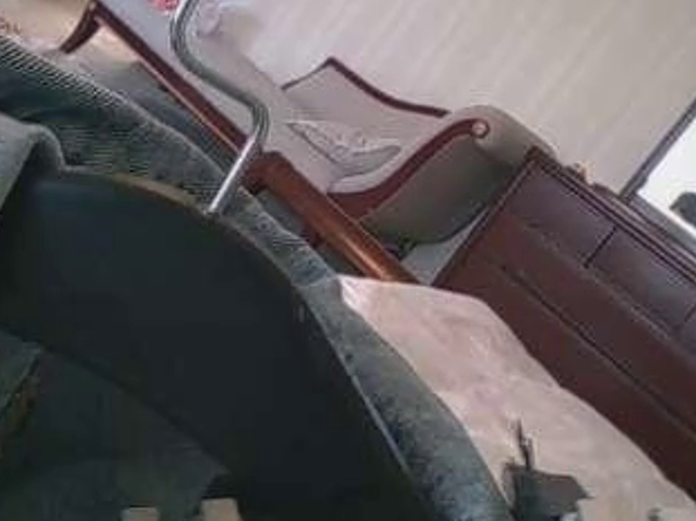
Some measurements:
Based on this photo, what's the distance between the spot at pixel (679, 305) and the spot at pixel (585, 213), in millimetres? ~415 mm.
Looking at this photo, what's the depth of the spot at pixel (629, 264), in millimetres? ~2763 mm.
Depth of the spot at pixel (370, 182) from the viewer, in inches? ~115.2 in.
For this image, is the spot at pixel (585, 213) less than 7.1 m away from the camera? Yes.
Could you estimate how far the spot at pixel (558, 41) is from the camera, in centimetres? ~335.4 cm.
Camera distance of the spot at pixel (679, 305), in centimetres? ~268.8 cm.
